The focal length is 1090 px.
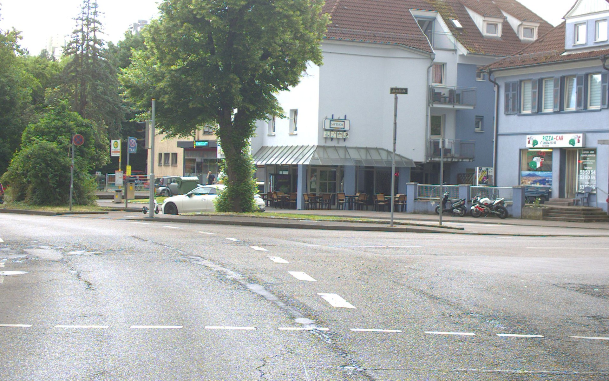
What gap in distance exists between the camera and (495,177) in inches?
2105

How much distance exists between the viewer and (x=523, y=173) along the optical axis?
53.5 m

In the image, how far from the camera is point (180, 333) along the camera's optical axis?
10113 mm

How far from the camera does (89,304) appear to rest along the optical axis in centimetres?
1220

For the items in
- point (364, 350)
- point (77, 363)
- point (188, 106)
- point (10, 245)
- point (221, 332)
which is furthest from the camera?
point (188, 106)

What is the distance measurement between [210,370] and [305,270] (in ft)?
28.9

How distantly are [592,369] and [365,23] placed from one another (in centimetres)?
5061

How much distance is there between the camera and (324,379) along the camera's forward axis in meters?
7.99

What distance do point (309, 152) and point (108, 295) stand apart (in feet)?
147

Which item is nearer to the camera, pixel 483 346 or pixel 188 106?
pixel 483 346

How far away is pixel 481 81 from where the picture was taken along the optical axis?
6086cm

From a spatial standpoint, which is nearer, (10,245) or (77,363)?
(77,363)

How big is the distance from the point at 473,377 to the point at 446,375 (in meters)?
0.22

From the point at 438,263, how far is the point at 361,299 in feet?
22.0

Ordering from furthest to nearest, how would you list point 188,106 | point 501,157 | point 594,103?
point 501,157 → point 594,103 → point 188,106

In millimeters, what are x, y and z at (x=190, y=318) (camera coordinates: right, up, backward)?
(-1153, -1345, -11172)

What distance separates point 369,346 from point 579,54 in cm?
4269

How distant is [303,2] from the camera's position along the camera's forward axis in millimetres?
34476

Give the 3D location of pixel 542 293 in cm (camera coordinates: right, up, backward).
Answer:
(329, -146, -1492)

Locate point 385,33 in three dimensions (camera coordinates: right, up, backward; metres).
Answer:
(4.42, 8.11, -57.97)

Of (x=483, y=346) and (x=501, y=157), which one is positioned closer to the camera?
(x=483, y=346)

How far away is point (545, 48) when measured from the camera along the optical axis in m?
53.8

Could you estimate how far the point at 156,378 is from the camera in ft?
26.0
